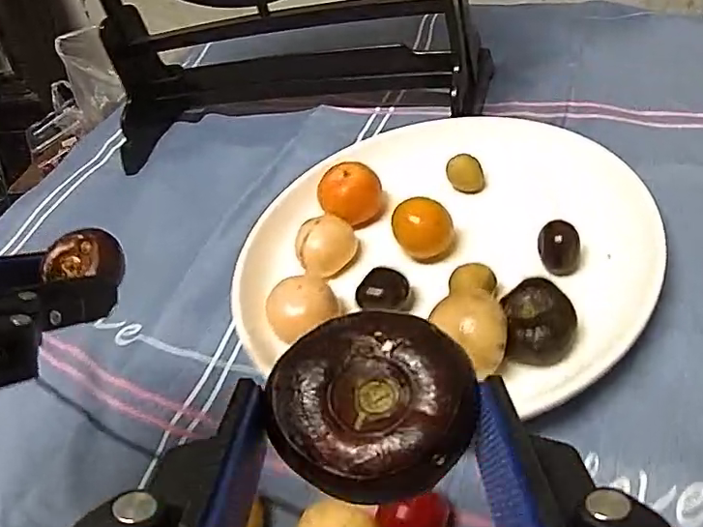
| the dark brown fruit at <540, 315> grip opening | 3.6 cm |
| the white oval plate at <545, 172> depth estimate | 39.0 cm |
